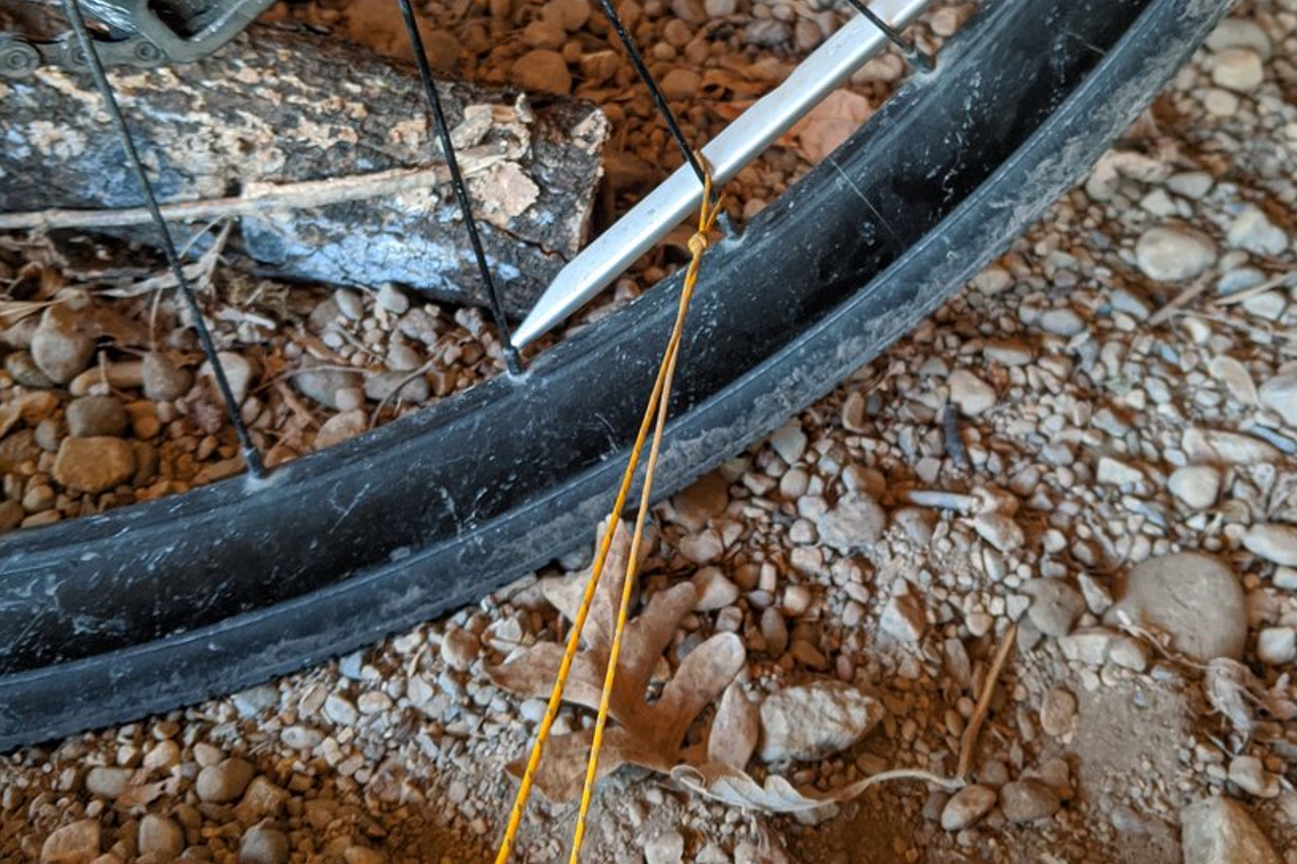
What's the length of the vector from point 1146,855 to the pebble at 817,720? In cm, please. The distance is about 10 centimeters.
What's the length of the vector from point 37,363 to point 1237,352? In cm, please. The distance is about 40 centimeters.
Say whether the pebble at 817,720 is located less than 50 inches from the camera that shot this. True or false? True
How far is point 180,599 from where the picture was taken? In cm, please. 61 centimeters from the camera.
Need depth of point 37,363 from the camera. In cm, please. That's 67 centimeters.
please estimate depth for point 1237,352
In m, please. Roughly 0.69 meters.
